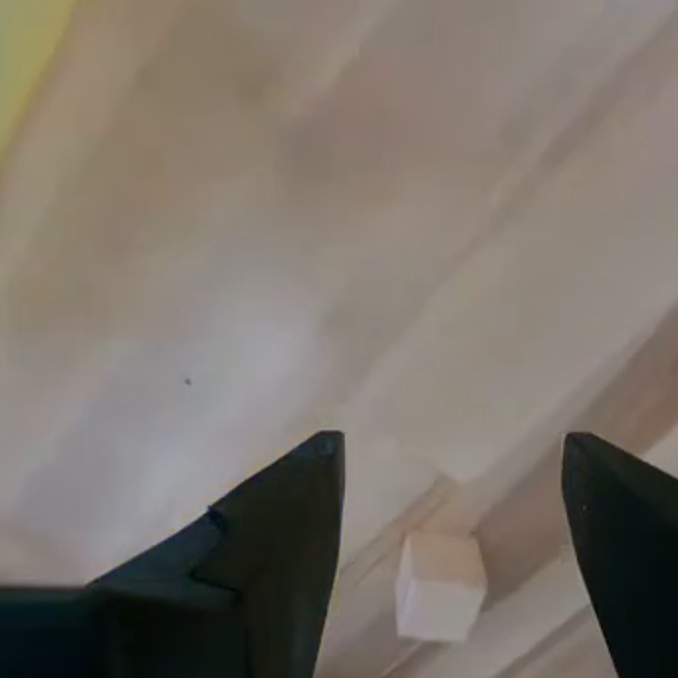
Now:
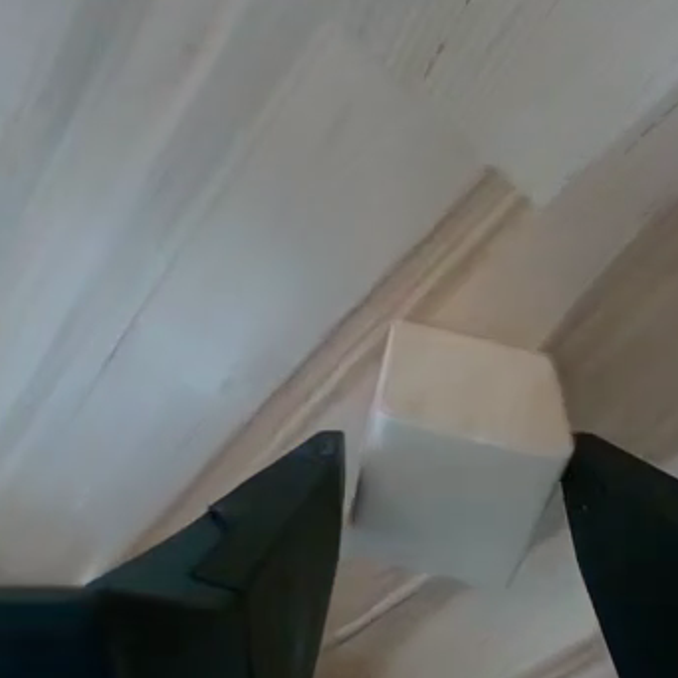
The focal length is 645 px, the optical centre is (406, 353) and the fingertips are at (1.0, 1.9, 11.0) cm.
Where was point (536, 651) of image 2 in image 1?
[498, 665]
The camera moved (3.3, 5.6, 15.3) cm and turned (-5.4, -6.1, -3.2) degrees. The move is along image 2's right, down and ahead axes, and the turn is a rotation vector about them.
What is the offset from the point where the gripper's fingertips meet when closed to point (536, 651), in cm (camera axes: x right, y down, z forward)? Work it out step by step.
Same point in image 1: (498, 665)
Lens distortion: too large to triangulate
Depth ≈ 15.9 cm
Right of the camera = (x - centre x) * depth / focal length = (536 - 406) * 15.9 / 645 = 3.2 cm
Down from the camera = (y - centre y) * depth / focal length = (651 - 353) * 15.9 / 645 = 7.3 cm
Offset = (right, down, depth) - fingertips = (3.2, 7.3, 15.9) - (1.0, 1.9, 11.0) = (2.2, 5.4, 4.9) cm
Between the fingers? no
